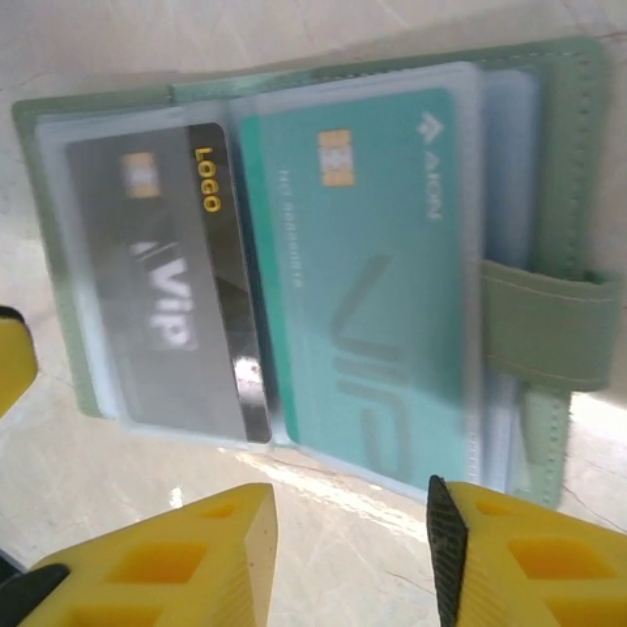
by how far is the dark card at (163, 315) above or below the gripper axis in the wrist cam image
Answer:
0.8 cm up
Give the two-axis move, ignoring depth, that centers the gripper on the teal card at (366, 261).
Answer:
0.3 cm to the right, 3.5 cm up
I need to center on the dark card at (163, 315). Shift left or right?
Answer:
left
